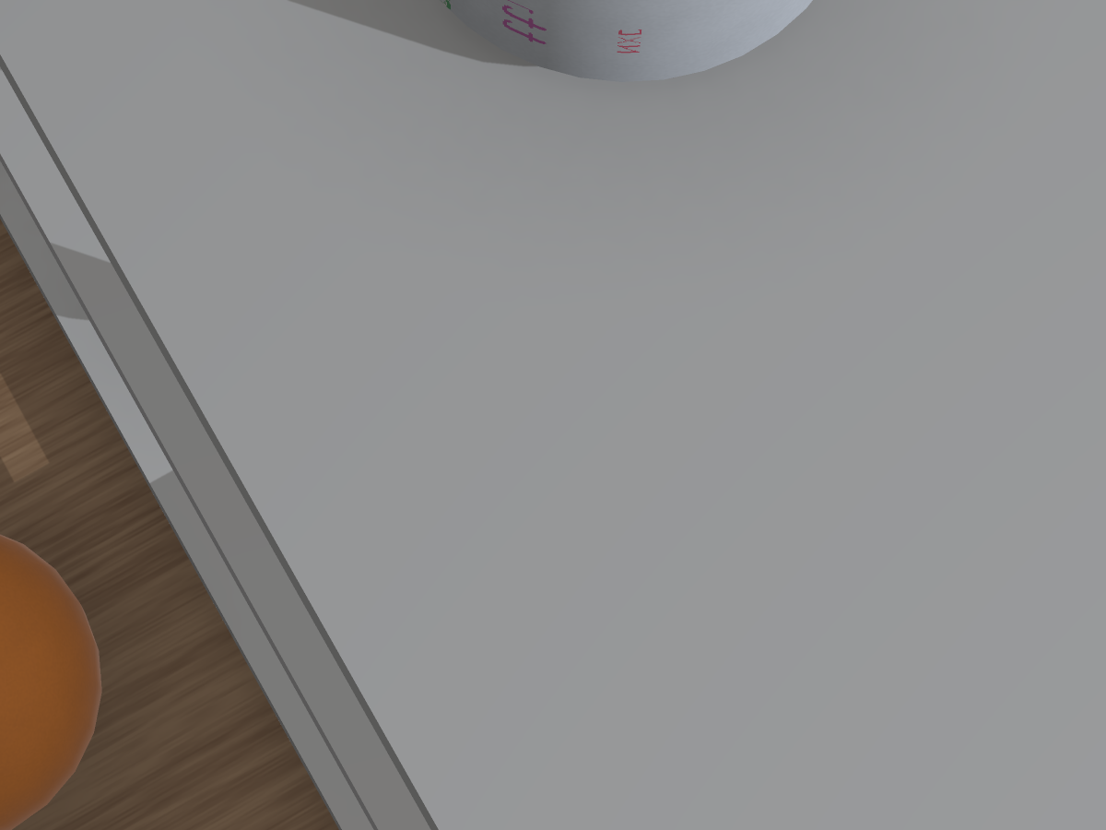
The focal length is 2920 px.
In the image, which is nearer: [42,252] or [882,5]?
[882,5]

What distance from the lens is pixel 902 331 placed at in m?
0.471

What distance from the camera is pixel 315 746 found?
749mm

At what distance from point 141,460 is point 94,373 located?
0.028 meters

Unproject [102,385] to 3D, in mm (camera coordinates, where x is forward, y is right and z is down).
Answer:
(779, -120, -8)

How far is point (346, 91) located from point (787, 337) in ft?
0.275

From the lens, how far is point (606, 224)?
476 millimetres

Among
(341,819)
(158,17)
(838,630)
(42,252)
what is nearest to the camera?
(838,630)

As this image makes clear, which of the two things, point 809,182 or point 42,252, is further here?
point 42,252

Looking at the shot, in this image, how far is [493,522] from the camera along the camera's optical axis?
46.0 centimetres

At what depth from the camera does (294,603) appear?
0.608 metres

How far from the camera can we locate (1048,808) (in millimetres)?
446

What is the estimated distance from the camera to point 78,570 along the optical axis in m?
0.778

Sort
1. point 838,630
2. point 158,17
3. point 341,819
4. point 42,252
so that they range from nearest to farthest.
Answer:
point 838,630
point 158,17
point 341,819
point 42,252

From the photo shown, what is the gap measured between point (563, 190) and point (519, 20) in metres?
0.030

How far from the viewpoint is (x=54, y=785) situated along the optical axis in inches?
28.32

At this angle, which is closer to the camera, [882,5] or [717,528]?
[717,528]

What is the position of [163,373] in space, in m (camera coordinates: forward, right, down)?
(0.624, -0.083, -0.009)

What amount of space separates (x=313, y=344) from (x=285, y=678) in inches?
11.74

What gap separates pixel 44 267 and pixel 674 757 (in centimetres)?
38.7

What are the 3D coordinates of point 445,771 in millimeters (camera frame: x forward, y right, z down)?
(447, -16, 55)

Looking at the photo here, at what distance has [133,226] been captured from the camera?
18.68 inches

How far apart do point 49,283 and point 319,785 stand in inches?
6.17
